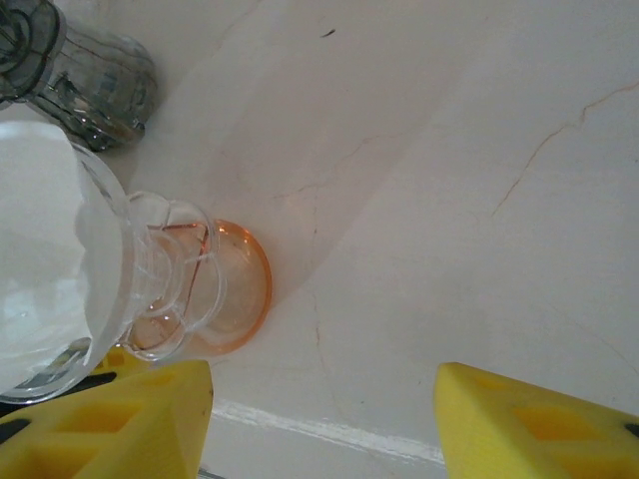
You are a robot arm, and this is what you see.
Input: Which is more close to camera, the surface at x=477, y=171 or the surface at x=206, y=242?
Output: the surface at x=477, y=171
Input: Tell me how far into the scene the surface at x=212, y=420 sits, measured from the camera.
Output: 30.3cm
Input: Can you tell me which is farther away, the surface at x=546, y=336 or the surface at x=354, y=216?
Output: the surface at x=354, y=216
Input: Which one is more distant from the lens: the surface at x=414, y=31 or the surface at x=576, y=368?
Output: the surface at x=414, y=31
